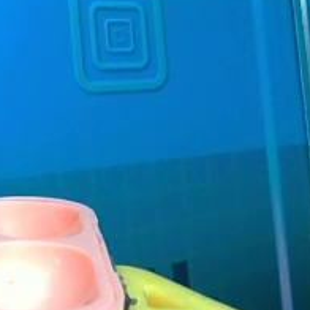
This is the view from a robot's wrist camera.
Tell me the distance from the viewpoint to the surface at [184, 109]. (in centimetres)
68.6 cm.
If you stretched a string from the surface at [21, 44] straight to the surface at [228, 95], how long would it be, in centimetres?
26.3 cm.
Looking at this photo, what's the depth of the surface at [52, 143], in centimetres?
58.5 cm.
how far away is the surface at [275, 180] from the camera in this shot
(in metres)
0.771 m.
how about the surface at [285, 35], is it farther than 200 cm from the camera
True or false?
False.
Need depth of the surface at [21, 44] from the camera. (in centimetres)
56.3 cm.
